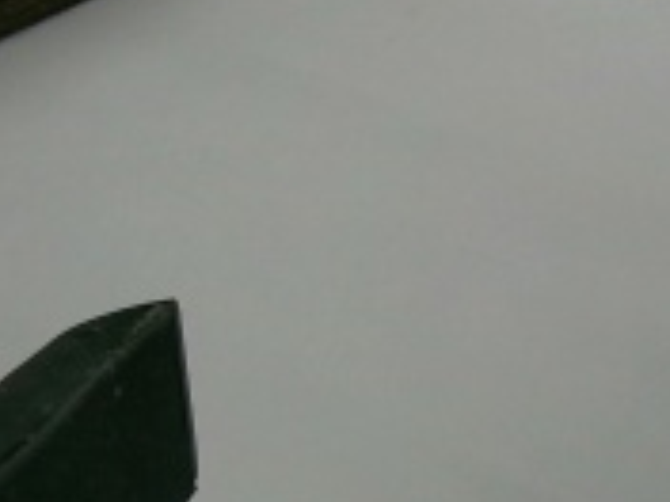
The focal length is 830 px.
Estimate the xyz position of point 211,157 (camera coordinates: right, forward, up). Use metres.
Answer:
(-0.049, 0.360, 0.038)

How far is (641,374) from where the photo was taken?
23.8 centimetres

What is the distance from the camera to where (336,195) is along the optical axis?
1.075 feet

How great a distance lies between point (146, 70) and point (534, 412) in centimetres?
27.3

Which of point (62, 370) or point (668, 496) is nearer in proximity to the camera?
point (62, 370)

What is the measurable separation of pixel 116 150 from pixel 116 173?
17 mm

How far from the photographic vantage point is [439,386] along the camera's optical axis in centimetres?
24.9

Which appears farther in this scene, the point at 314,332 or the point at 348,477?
the point at 314,332

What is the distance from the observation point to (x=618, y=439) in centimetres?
22.3

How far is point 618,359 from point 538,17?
0.740 ft

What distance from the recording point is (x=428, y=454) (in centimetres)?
23.2

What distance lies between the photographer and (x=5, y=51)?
1.503ft

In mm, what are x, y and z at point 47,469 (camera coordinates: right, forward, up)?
(-23, 72, -18)

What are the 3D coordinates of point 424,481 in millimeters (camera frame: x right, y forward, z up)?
(25, 225, -64)

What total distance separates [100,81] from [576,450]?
0.297 m

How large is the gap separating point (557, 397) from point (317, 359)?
3.01 inches

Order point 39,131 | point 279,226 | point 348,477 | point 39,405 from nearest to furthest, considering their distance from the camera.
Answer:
point 39,405
point 348,477
point 279,226
point 39,131

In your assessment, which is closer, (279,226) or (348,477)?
(348,477)

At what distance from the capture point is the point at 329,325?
0.276m

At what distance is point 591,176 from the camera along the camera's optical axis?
31.1cm

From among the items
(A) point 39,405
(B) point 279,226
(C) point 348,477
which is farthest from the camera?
(B) point 279,226

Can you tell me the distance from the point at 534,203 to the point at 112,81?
22.0 centimetres

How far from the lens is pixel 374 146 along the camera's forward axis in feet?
1.143
